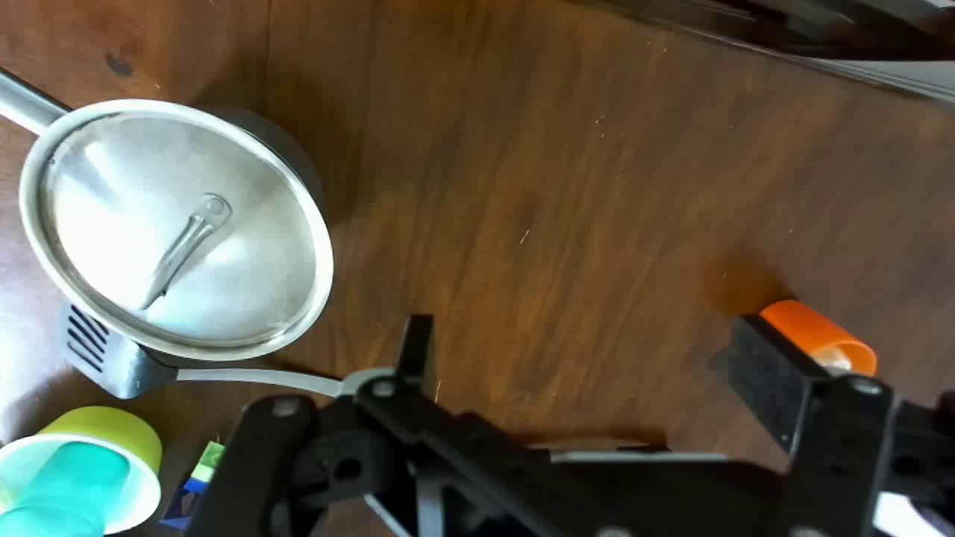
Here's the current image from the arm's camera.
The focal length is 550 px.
**If the silver pot lid gets towed away from the middle of the image, which side goes last, right or left?**
Right

**Swinging the camera to the left, is the yellow cup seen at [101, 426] lost from view later or earlier than the middle of the current shot?**
Later

**Someone says the silver pot lid is farther from the camera than the yellow cup. Are they right?**
No

